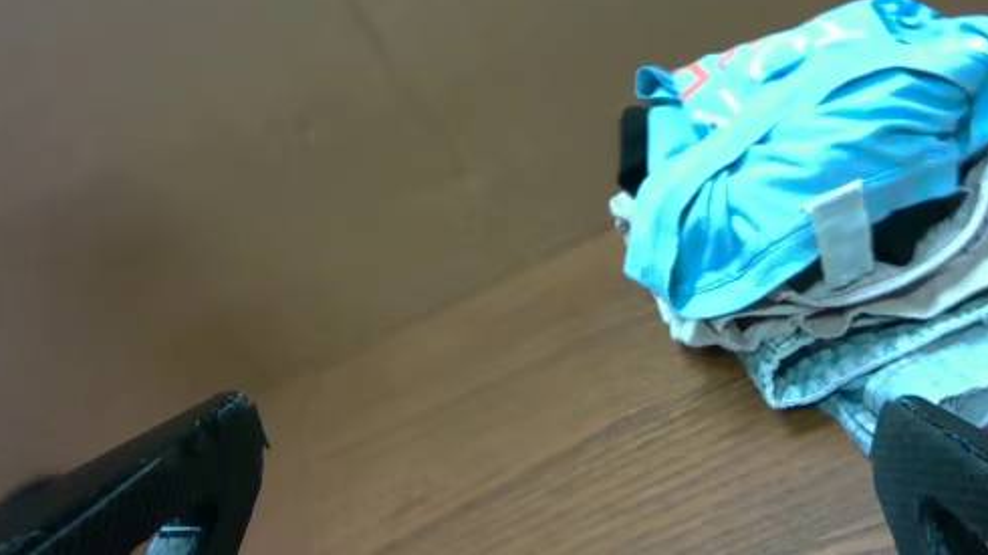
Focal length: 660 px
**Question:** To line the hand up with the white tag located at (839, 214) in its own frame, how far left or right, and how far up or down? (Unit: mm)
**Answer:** right: 123 / down: 63

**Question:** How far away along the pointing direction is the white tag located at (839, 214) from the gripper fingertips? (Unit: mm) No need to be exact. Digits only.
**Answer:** 196

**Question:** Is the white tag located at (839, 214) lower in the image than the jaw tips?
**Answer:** no

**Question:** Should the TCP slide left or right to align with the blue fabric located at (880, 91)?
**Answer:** right

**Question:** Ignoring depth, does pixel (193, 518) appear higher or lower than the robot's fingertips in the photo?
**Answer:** lower

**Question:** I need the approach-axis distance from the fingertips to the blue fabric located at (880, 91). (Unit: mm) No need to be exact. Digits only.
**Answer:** 224

